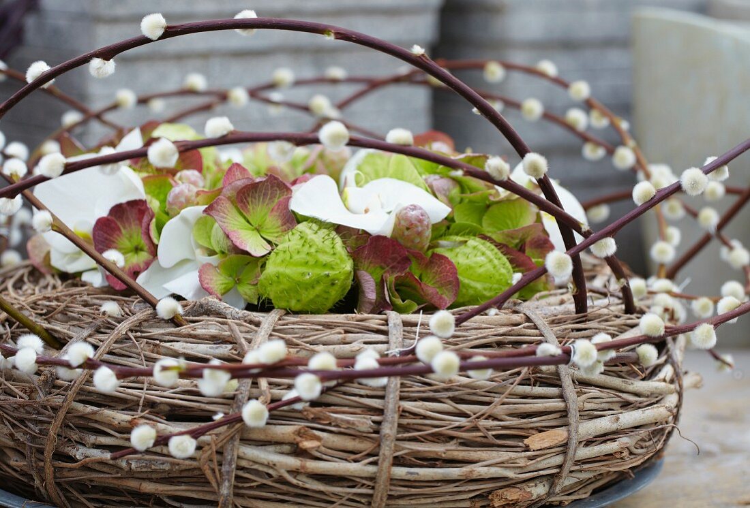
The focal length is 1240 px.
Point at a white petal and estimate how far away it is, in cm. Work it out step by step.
Location: (332, 205)
Endpoints: (294, 189), (382, 227)
Span in pixels = √((382 - 294)² + (227 - 189)²) = 96 px
True span ≈ 5.1 cm
Depth = focal length · true span / span in pixels = 1240 · 5.1 / 96 = 65.9 cm
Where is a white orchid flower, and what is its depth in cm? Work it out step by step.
Location: (363, 203)
Endpoints: (291, 200), (450, 209)
Span in pixels = √((450 - 291)² + (209 - 200)²) = 159 px
True span ≈ 8.7 cm
Depth = focal length · true span / span in pixels = 1240 · 8.7 / 159 = 67.8 cm
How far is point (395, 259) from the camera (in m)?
0.657
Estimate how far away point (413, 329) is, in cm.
61.5
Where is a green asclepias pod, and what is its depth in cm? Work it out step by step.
Location: (307, 270)
Endpoints: (271, 300), (342, 242)
Span in pixels = √((342 - 271)² + (300 - 242)²) = 92 px
True span ≈ 4.8 cm
Depth = focal length · true span / span in pixels = 1240 · 4.8 / 92 = 64.7 cm
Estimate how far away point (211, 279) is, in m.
0.662
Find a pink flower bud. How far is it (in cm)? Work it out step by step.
Location: (412, 227)
Endpoints: (407, 205), (418, 249)
Span in pixels = √((418 - 407)² + (249 - 205)²) = 45 px
True span ≈ 2.4 cm
Depth = focal length · true span / span in pixels = 1240 · 2.4 / 45 = 66.1 cm
